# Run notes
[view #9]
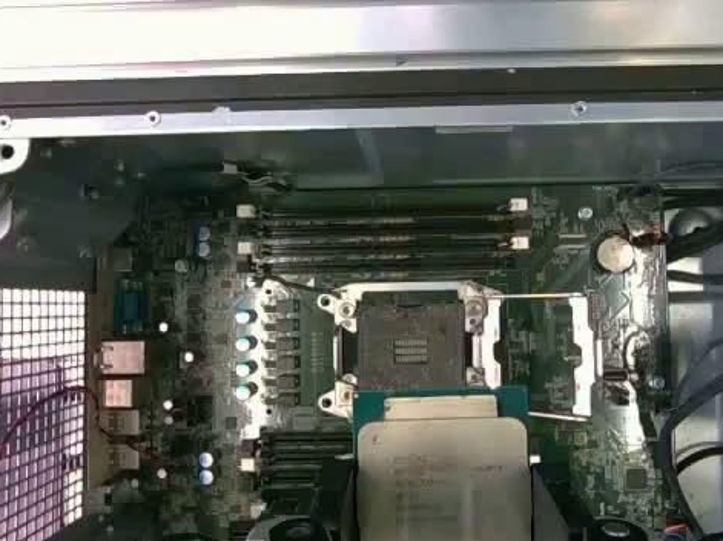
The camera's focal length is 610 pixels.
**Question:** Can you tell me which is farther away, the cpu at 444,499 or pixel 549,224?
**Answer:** Pixel 549,224

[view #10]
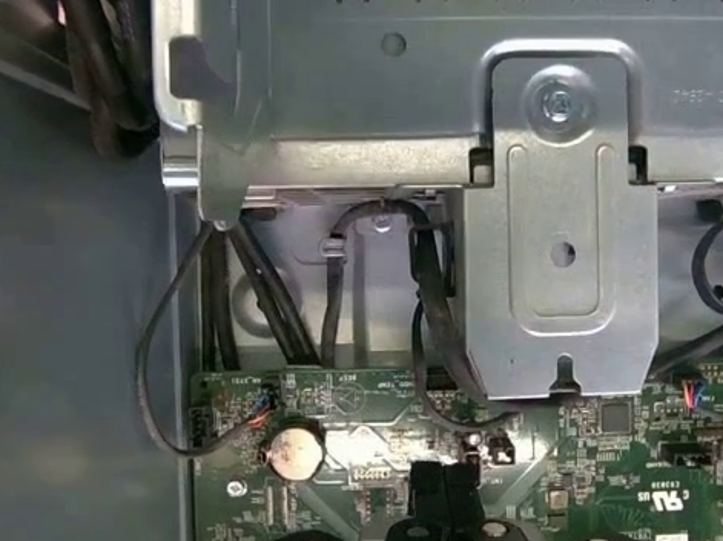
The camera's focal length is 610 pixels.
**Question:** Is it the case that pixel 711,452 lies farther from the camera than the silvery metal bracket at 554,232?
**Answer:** Yes

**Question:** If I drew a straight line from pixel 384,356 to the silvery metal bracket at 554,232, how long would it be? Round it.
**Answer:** 11 cm

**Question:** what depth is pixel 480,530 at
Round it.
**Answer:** 11 cm

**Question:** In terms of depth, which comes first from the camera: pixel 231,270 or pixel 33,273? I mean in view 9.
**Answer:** Pixel 33,273

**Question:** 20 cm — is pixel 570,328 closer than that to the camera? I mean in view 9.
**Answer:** No

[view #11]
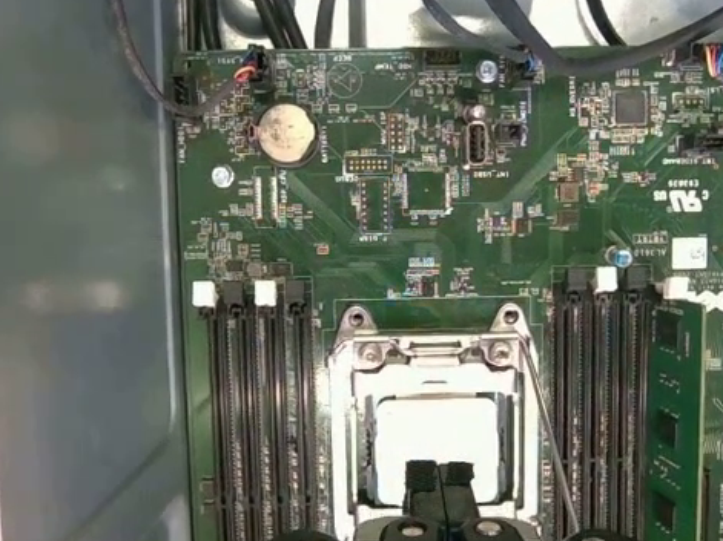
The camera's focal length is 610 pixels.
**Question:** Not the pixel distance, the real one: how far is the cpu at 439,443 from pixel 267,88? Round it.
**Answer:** 14 cm

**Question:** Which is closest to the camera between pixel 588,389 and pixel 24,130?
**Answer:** Pixel 24,130

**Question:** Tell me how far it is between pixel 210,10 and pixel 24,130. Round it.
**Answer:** 12 cm

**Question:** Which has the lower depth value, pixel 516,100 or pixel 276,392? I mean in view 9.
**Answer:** Pixel 516,100

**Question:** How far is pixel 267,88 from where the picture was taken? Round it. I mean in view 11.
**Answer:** 21 cm

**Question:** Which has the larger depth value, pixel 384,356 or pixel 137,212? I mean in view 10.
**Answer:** Pixel 384,356

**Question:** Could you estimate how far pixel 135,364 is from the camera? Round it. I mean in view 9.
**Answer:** 32 cm

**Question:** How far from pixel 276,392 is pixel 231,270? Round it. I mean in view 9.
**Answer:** 7 cm

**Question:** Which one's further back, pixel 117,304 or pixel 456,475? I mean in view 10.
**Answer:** Pixel 117,304

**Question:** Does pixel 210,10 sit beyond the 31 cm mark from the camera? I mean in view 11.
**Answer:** No

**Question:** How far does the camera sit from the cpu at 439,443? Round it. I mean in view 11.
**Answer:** 22 cm

